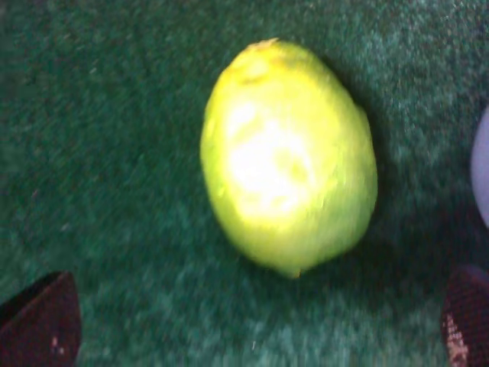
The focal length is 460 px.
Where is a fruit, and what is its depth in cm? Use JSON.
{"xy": [288, 157], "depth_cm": 14.6}
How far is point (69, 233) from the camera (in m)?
0.211
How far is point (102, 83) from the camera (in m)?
0.193
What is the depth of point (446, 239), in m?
0.214
